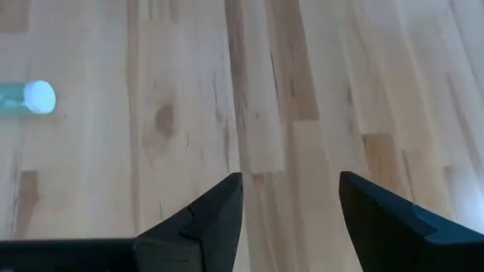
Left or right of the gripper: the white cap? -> left
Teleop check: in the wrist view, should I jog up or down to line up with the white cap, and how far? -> 1.3 cm up
